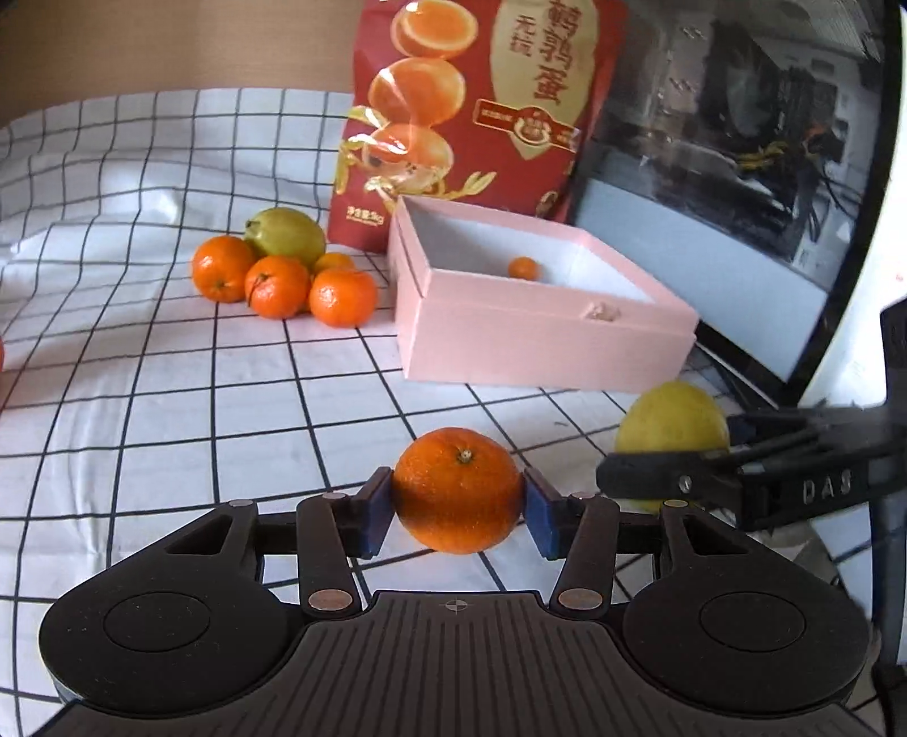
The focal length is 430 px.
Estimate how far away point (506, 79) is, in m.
0.330
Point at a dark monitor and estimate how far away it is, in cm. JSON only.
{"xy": [730, 142], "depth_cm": 31.4}
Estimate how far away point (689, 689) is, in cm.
3.7
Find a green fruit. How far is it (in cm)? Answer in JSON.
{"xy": [287, 238], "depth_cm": 28.0}
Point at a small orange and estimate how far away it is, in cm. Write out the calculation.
Position in the image: (522, 269)
Edge pixels: (508, 265), (542, 271)
Span in the image = sqrt((542 - 508)**2 + (271 - 265)**2) = 35 px
Real span ~ 3.5 cm
Distance from the camera = focal length * real span / span in the image = 430 * 3.5 / 35 = 43.0 cm
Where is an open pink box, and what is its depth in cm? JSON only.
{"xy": [543, 353], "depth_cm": 25.1}
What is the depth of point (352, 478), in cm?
17.5
